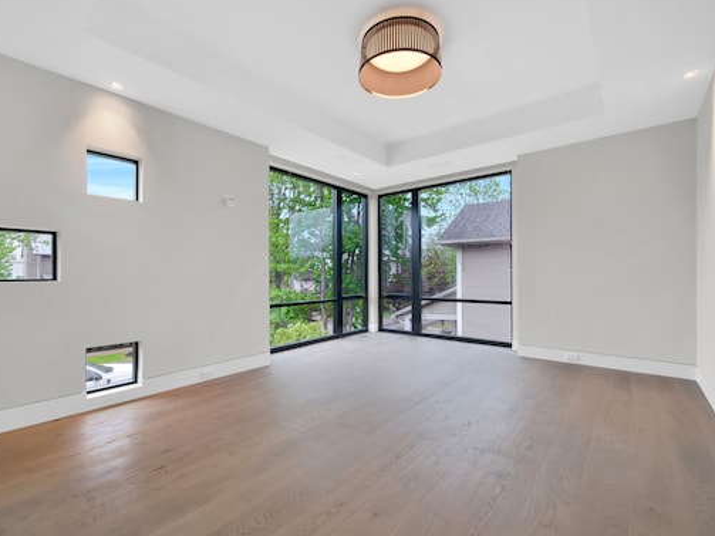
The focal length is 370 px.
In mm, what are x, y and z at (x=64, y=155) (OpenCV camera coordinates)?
(-2459, -940, 2902)

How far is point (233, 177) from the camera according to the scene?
433 centimetres

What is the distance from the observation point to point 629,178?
15.1 feet

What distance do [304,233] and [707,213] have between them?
15.3ft

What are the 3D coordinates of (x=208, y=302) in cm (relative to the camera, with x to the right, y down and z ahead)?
(-171, 39, 405)

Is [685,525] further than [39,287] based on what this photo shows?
No

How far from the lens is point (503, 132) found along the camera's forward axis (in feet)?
15.2

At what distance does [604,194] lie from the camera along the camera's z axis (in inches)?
188

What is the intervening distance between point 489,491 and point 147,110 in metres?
4.21

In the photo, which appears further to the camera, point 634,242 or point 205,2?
point 634,242

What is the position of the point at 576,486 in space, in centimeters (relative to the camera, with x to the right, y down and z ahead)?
(121, 123, 215)

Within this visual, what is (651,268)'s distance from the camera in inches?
178

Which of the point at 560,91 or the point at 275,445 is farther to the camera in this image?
the point at 560,91

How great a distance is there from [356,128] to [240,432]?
156 inches

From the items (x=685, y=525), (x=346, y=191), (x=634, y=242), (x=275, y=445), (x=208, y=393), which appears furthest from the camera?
(x=346, y=191)

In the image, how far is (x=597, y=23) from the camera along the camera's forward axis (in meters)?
2.64

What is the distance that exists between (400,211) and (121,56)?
16.9ft

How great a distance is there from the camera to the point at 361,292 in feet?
23.7

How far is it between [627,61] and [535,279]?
9.35ft

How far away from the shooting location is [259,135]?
14.3 ft

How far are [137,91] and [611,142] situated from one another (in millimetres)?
5307

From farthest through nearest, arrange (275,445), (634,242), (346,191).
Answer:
(346,191)
(634,242)
(275,445)

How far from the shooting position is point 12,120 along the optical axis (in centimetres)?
265
